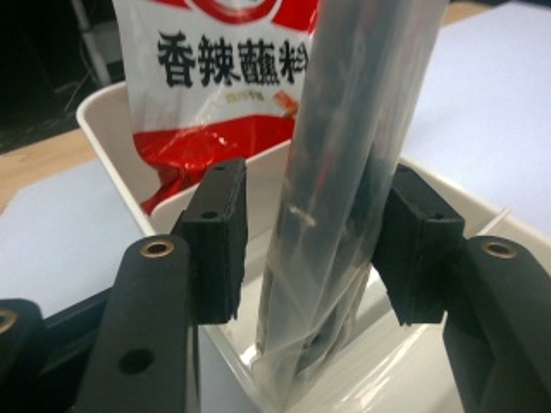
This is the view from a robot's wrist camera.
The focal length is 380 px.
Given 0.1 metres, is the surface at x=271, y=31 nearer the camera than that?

No

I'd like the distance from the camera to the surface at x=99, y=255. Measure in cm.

About 23.9 centimetres from the camera.

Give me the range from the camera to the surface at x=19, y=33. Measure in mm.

Roughly 1294 millimetres.

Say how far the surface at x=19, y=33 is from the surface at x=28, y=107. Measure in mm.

Just about 293 millimetres.

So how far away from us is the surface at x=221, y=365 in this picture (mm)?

Around 182 millimetres.

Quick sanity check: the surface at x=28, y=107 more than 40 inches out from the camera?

Yes

